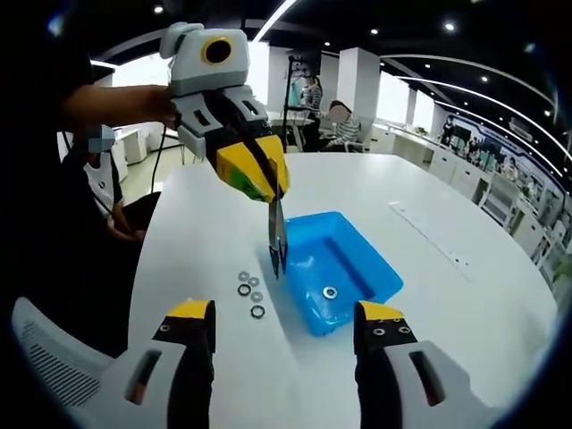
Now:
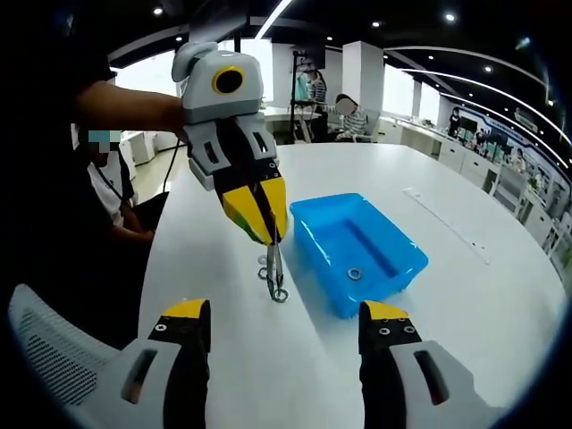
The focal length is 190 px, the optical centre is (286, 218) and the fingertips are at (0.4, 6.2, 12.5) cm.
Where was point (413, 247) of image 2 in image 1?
[389, 268]
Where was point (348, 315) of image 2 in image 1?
[321, 333]
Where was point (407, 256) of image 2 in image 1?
[382, 277]
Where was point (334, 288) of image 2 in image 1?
[309, 307]
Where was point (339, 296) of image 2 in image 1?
[313, 314]
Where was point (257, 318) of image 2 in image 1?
[237, 332]
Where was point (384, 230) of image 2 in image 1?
[362, 250]
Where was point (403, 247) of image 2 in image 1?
[379, 268]
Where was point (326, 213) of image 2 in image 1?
[307, 231]
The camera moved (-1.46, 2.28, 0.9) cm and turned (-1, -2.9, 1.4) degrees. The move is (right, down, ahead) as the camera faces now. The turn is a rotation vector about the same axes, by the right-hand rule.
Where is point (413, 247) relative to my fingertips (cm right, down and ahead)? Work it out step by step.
Match in image 1: (389, 268)
Lens distortion: too large to triangulate
Depth ≈ 19.4 cm
Right of the camera ≈ 15.6 cm
Down from the camera ≈ 3.5 cm
From the fingertips = (right, down, depth) − fingertips = (15.6, 3.5, 19.4) − (0.4, 6.2, 12.5) = (15.2, -2.7, 6.9) cm
Would the fingertips close on that exact spot? no
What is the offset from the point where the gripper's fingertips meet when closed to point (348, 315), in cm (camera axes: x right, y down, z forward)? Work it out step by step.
Match in image 1: (321, 333)
Lens distortion: too large to triangulate
Depth ≈ 16.8 cm
Right of the camera ≈ 6.2 cm
Down from the camera ≈ 9.8 cm
From the fingertips = (right, down, depth) − fingertips = (6.2, 9.8, 16.8) − (0.4, 6.2, 12.5) = (5.8, 3.6, 4.3) cm
Would the fingertips close on that exact spot? no
